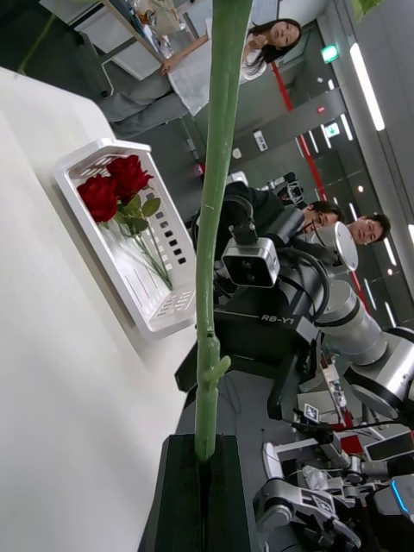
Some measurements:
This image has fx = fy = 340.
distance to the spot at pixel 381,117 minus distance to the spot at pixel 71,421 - 4.1 metres
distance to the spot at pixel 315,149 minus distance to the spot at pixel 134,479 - 4.3 metres
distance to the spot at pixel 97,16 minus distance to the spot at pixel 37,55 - 0.6 metres
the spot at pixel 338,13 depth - 4.4 metres
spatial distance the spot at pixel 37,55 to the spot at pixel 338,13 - 4.1 metres
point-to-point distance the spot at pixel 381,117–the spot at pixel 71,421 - 5.4 metres
